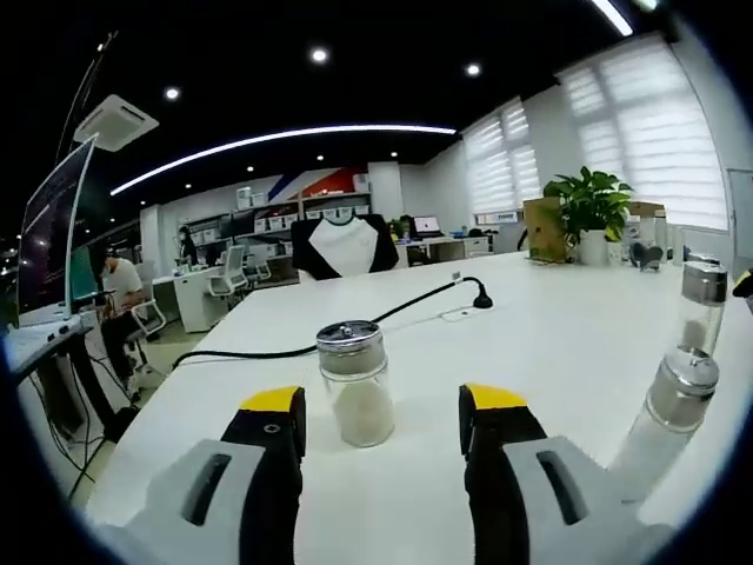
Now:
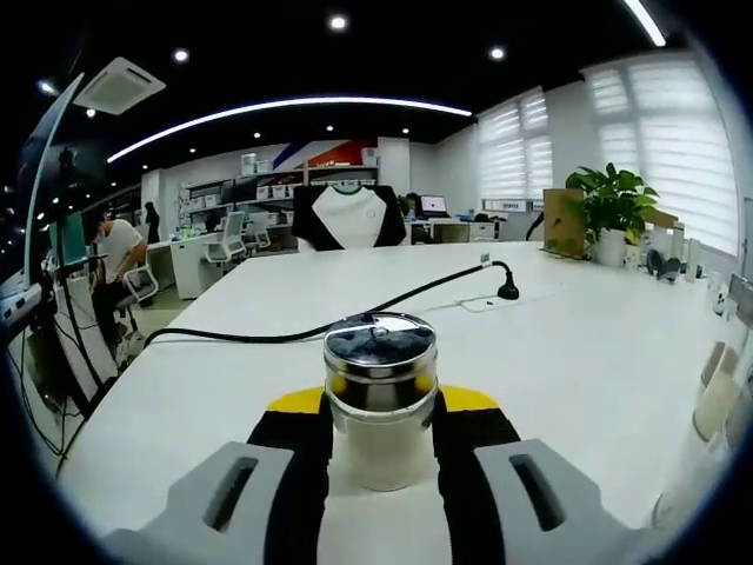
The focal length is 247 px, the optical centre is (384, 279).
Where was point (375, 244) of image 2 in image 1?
[370, 270]
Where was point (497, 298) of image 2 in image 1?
[472, 308]
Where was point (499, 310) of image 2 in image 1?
[474, 318]
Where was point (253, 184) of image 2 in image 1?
[250, 217]
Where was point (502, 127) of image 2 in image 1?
[487, 141]
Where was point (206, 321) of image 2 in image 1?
[225, 344]
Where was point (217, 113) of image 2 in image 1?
[210, 149]
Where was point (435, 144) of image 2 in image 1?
[424, 164]
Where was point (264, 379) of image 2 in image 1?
[280, 382]
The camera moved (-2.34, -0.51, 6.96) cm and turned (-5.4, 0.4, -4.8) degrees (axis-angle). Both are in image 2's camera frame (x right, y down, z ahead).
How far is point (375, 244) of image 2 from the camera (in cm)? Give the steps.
In image 1: (370, 270)
Lens distortion: small
Corrected for the turn = (370, 270) rotated by (5.4, -0.4, 4.8) degrees = (370, 245)
Disparity in x = 370 - 375 = -5 px, too small to triangulate
Depth by eye ≈ 96.8 cm
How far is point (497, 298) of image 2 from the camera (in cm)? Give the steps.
In image 1: (472, 308)
Lens distortion: too large to triangulate
Depth by eye ≈ 35.9 cm
